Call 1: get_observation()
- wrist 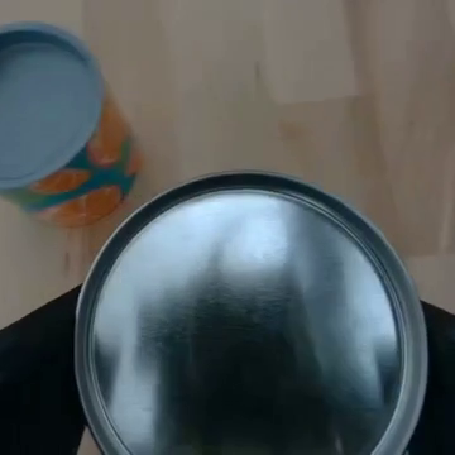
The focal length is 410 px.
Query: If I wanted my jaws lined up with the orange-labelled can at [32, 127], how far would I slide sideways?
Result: left: 0.073 m
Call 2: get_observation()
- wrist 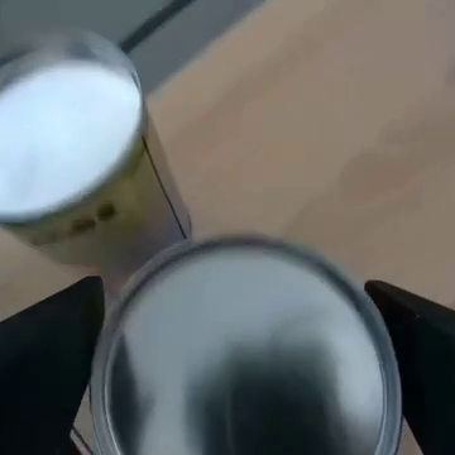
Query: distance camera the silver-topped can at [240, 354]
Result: 0.080 m
